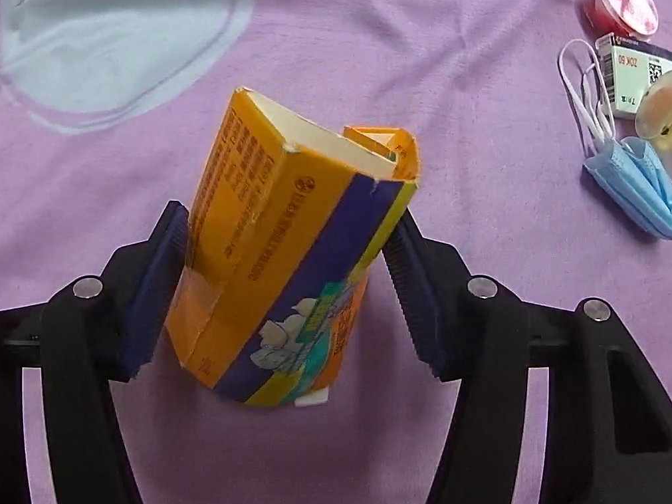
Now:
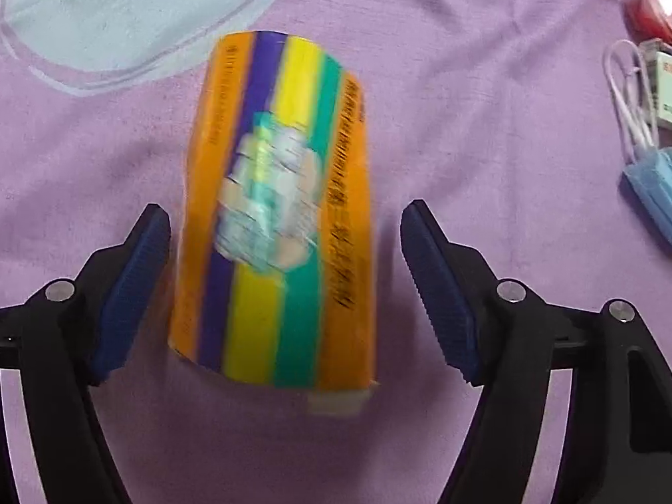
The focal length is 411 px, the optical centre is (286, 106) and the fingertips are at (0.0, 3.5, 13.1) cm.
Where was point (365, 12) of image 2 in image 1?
[318, 43]
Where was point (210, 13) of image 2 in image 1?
[180, 55]
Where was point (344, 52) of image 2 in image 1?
[299, 81]
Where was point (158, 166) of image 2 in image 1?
[145, 191]
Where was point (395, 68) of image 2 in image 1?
[347, 92]
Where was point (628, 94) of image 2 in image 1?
[584, 90]
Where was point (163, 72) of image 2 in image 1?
[143, 109]
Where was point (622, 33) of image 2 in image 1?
[577, 32]
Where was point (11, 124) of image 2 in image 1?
[15, 162]
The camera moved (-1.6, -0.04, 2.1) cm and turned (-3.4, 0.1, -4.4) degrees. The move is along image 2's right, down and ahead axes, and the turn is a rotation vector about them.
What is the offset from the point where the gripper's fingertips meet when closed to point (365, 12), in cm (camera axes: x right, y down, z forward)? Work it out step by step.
Match in image 1: (318, 43)
Lens distortion: small
Corrected for the turn = (318, 43) rotated by (3.4, -0.1, 4.4) degrees = (323, 20)
Shift in x = 323 − 365 = -42 px
Pixels from centre = 323 − 286 = 37 px
Depth = (focal length × move right − pixels from centre × move ahead) / shift = (411 × (-1.6) − 37 × 2.1) / (-42) = (-657.6 − 77.7) / (-42) = -735.3 / (-42) = 17.5 cm
Right of the camera ≈ 3.5 cm
Down from the camera ≈ -4.1 cm
From the fingertips = (right, down, depth) − fingertips = (3.5, -4.1, 17.5) − (0.0, 3.5, 13.1) = (3.5, -7.6, 4.4) cm
Between the fingers? no
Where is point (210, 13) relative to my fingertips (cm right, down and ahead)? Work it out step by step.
Match in image 1: (180, 55)
Lens distortion: small
Corrected for the turn = (180, 55) rotated by (3.4, -0.1, 4.4) degrees = (183, 22)
Shift in x = 183 − 210 = -27 px
Pixels from centre = 183 − 286 = -103 px
Depth = (focal length × move right − pixels from centre × move ahead) / shift = (411 × (-1.6) − (-103) × 2.1) / (-27) = (-657.6 − (-216.3)) / (-27) = -441.3 / (-27) = 16.3 cm
Right of the camera = (x − centre x) × depth / focal length = (210 − 286) × 16.3 / 411 = -3.0 cm
Down from the camera = (y − centre y) × depth / focal length = (13 − 106) × 16.3 / 411 = -3.7 cm
From the fingertips = (right, down, depth) − fingertips = (-3.0, -3.7, 16.3) − (0.0, 3.5, 13.1) = (-3.0, -7.2, 3.2) cm
Between the fingers? no
